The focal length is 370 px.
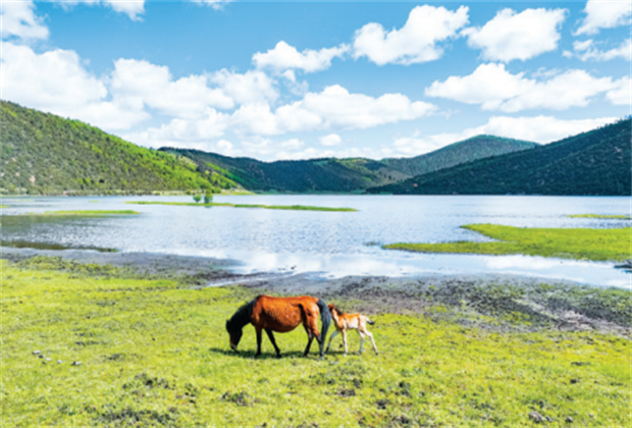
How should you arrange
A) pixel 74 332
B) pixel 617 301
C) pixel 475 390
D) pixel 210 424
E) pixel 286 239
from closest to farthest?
1. pixel 210 424
2. pixel 475 390
3. pixel 74 332
4. pixel 617 301
5. pixel 286 239

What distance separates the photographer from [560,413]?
13.3 metres

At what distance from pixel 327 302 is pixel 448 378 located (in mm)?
16607

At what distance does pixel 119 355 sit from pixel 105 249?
49.4 metres

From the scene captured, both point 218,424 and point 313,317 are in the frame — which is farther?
point 313,317

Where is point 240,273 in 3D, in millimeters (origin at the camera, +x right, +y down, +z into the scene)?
(-9048, 7105, 44406)

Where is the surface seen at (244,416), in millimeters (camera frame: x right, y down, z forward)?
(-2398, 6752, 12438)

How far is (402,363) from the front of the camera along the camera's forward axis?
1747cm

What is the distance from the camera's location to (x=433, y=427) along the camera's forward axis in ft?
39.6

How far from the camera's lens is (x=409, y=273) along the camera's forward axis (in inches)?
1759

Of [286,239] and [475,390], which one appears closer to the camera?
[475,390]

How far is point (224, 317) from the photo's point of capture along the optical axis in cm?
2522

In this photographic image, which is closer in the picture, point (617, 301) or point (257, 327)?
point (257, 327)

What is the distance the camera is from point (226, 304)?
29.5 metres

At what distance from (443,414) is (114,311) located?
23.3 metres

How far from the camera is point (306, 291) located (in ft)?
118

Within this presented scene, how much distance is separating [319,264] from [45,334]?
3350 centimetres

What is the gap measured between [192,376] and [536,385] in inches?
554

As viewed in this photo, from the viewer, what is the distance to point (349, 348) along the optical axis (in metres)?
19.4

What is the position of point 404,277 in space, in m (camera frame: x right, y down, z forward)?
(10.03, 7.25, 42.41)

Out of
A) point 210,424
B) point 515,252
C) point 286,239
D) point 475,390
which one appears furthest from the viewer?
point 286,239

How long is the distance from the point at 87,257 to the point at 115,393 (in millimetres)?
47452

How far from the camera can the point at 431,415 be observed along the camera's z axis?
12797mm
